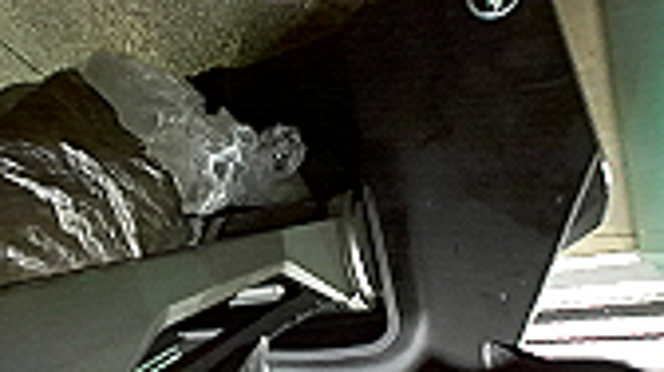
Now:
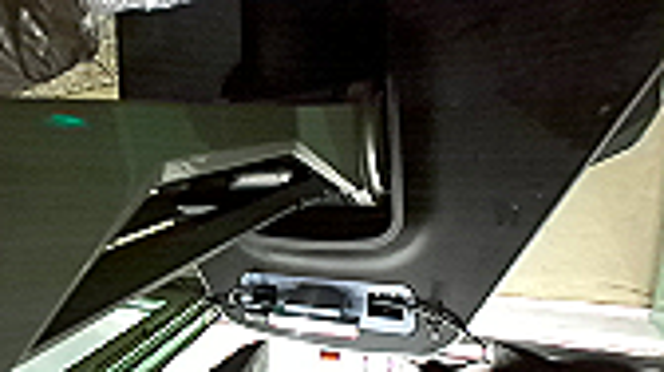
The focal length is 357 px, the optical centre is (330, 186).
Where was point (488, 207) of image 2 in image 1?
[477, 300]
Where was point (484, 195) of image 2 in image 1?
[471, 289]
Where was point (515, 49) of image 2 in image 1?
[471, 154]
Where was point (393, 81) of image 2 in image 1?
[368, 190]
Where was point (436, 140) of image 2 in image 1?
[417, 240]
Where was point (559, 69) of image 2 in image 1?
[511, 167]
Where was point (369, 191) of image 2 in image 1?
[360, 297]
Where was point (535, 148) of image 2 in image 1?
[508, 238]
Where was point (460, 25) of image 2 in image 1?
[420, 139]
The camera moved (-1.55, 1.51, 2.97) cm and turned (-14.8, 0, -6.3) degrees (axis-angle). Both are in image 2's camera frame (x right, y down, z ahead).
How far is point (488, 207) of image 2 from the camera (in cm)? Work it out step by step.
Same point in image 1: (477, 300)
Lens distortion: small
With the camera's turn undone = (477, 300) rotated by (14.8, 0, 6.3) degrees = (462, 219)
Shift in x = 462 - 488 = -26 px
Pixels from centre = 462 - 330 = 132 px
Depth = (focal length * move right - pixels from centre * move ahead) / shift = (357 * (-1.55) - 132 * 2.97) / (-26) = (-553.35 - 392.04) / (-26) = -945.39 / (-26) = 36.4 cm
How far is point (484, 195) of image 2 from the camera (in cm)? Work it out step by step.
Same point in image 1: (471, 289)
Lens distortion: small
With the camera's turn undone = (471, 289) rotated by (14.8, 0, 6.3) degrees = (458, 208)
Shift in x = 458 - 484 = -26 px
Pixels from centre = 458 - 330 = 128 px
Depth = (focal length * move right - pixels from centre * move ahead) / shift = (357 * (-1.55) - 128 * 2.97) / (-26) = (-553.35 - 380.16) / (-26) = -933.51 / (-26) = 35.9 cm
